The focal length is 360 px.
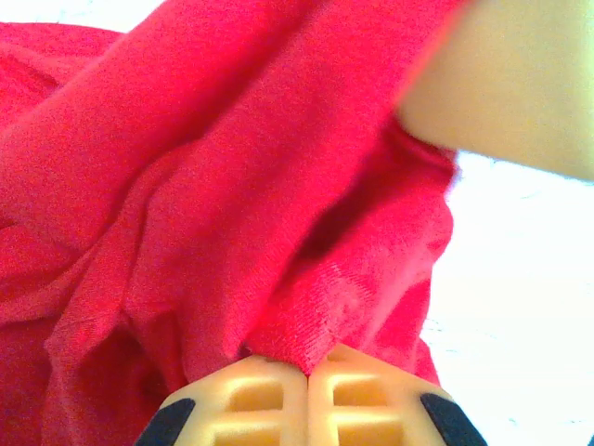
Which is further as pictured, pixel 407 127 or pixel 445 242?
pixel 445 242

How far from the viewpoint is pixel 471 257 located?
0.874 feet

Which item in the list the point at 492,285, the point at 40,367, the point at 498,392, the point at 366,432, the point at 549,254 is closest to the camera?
the point at 366,432

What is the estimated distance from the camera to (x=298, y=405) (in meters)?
0.062

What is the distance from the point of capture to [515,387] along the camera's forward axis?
0.230 m

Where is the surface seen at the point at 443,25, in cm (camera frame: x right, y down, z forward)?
(2.3, -3.1, 5.7)

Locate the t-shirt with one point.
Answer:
[187, 186]

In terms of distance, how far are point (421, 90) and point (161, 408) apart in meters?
0.072

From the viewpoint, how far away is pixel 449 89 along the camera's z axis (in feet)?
0.199

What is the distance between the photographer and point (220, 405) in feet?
0.207

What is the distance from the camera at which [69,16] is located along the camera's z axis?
10.93 inches

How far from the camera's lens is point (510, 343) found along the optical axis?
0.243 m

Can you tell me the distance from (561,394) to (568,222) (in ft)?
0.478

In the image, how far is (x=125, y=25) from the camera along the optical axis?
287mm

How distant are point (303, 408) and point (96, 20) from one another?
33.4 centimetres

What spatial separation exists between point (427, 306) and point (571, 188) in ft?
0.733

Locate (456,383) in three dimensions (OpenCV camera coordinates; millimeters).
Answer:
(97, 99, 222)

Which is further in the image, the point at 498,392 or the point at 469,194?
the point at 469,194
